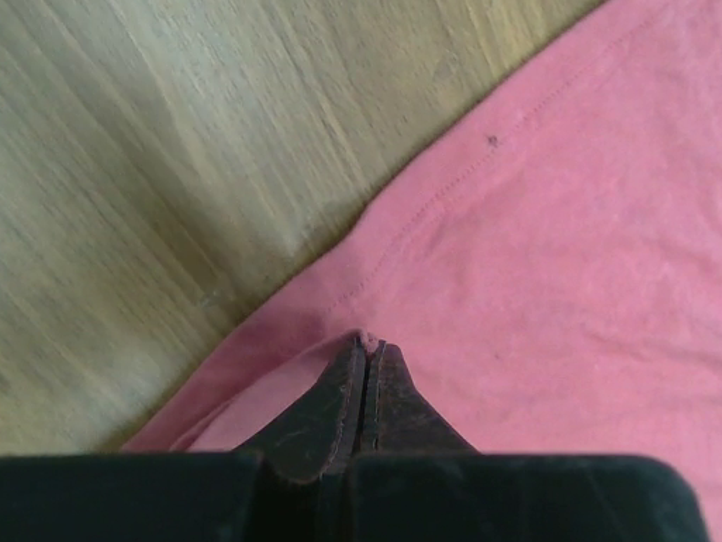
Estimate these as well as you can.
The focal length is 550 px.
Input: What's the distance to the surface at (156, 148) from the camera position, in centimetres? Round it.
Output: approximately 15cm
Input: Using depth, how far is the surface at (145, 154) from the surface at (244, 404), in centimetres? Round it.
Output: approximately 8cm
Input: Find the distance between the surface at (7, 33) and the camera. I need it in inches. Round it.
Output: approximately 5in
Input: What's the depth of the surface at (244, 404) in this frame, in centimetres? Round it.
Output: approximately 17cm
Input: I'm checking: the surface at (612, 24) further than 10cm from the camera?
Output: yes
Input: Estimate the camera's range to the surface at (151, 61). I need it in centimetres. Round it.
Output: approximately 15cm
